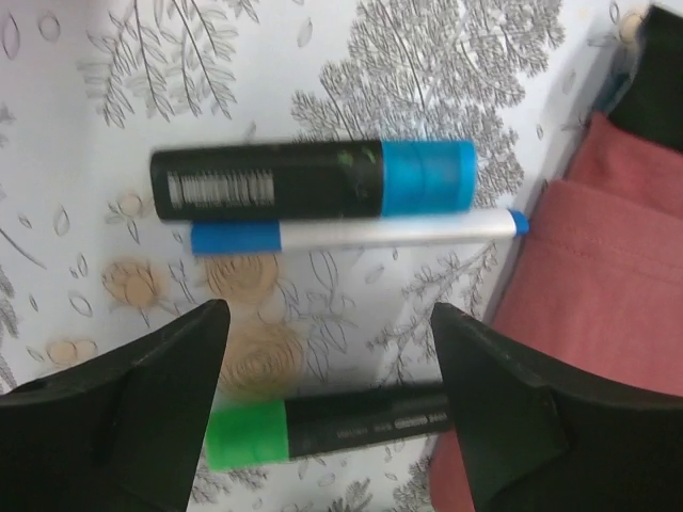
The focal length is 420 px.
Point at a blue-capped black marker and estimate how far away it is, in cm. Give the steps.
Pixel: (356, 178)
Endpoints: (153, 185), (475, 176)
Size in the image = √((475 - 153)² + (185 - 176)²) = 322 px
Real size ≈ 10.4 cm
Depth = focal length × real size / size in the image = 420 × 10.4 / 322 = 13.6 cm
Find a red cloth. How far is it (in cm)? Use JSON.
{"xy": [593, 298], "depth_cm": 15.1}
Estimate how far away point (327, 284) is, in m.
0.163
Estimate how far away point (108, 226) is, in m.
0.143
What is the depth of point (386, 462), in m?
0.200
